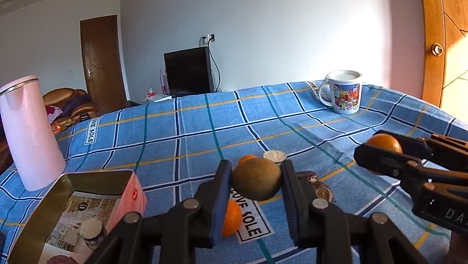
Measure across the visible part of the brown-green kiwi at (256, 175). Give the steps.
Actual size ≈ 2.5 cm
Edge pixels: (252, 200), (260, 157)
Apparent size = √((260 - 252)² + (200 - 157)²) = 44 px
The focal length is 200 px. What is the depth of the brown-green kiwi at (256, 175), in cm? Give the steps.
Distance = focal length · actual size / apparent size = 200 · 2.5 / 44 = 11.4 cm
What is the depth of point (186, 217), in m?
0.068
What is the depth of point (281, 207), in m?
0.214
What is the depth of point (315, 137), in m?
0.360
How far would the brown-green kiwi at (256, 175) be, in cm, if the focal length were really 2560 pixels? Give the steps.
Distance = focal length · actual size / apparent size = 2560 · 2.5 / 44 = 145.5 cm
